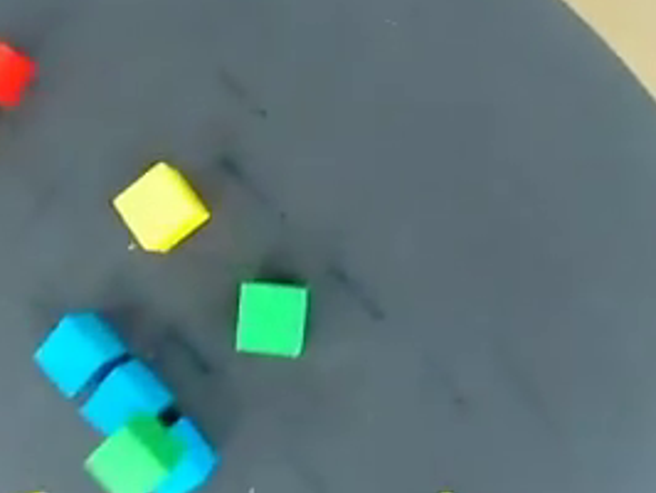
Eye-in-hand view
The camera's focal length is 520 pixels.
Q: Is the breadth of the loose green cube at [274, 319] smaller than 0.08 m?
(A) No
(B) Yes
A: (B) Yes
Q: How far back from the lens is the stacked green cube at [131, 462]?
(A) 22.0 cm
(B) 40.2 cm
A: (A) 22.0 cm
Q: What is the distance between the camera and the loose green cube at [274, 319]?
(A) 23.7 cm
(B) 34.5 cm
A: (A) 23.7 cm
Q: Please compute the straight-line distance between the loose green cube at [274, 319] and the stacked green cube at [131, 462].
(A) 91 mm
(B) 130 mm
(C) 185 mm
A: (A) 91 mm
